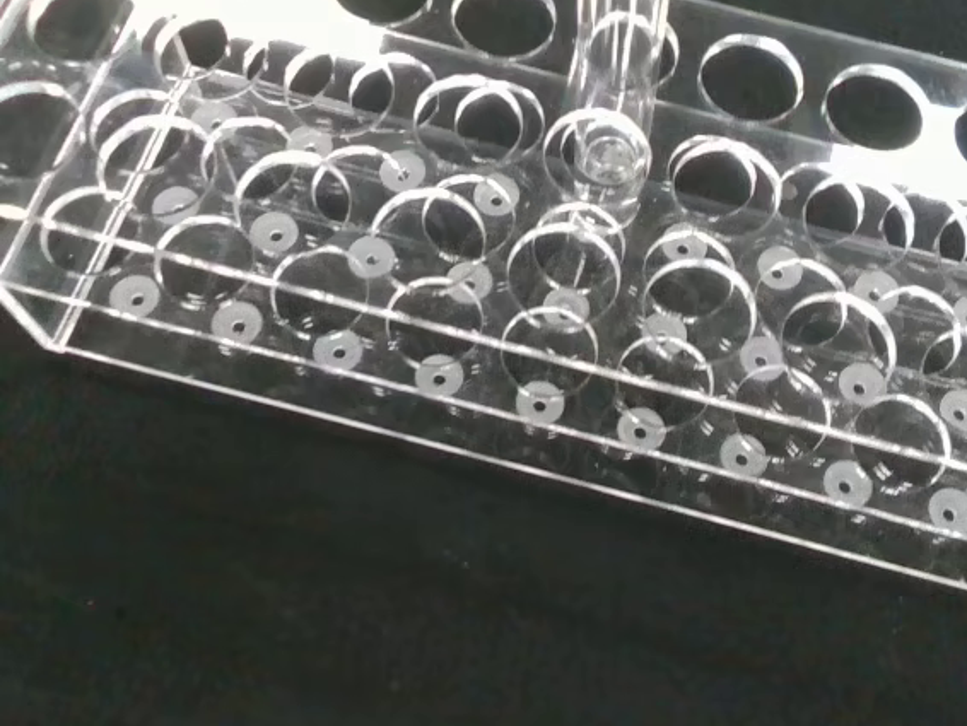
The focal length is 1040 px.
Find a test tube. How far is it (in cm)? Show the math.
Pixel: (612, 60)
Endpoints: (575, 57), (658, 69)
Span in pixels = √((658 − 575)² + (69 − 57)²) = 84 px
Physical span ≈ 1.6 cm
Depth = focal length × physical span ÷ span in pixels = 1040 × 1.6 ÷ 84 = 19.8 cm
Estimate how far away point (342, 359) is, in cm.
23.6
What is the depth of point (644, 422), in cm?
23.1
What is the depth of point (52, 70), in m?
0.195
